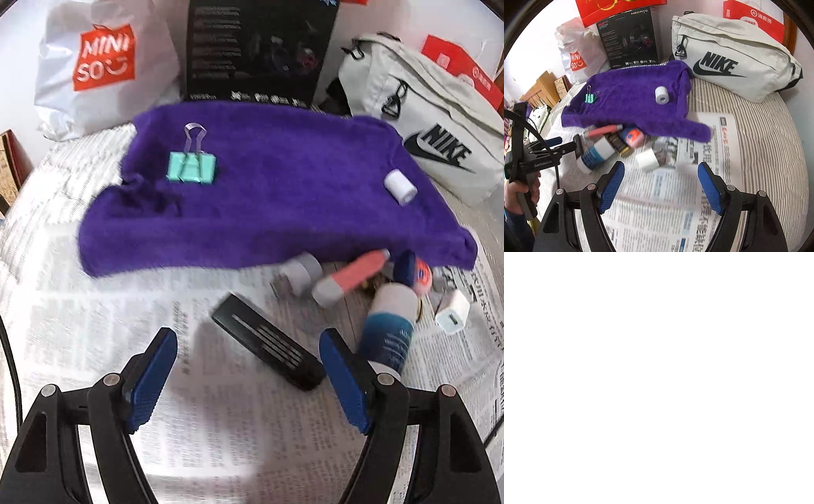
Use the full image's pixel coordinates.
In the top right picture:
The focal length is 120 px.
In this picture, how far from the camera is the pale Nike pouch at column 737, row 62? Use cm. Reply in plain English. Looks like 20.0 centimetres.
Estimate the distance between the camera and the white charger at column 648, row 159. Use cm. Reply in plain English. That's 17.4 centimetres.
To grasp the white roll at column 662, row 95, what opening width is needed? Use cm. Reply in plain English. Something like 2.8 centimetres.
